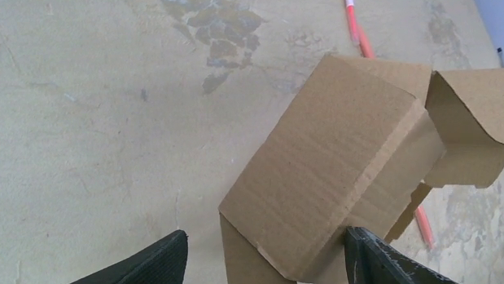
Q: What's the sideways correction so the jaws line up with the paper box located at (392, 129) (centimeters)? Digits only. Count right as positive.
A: 4.9
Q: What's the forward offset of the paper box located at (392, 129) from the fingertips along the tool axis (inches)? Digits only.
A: 1.0
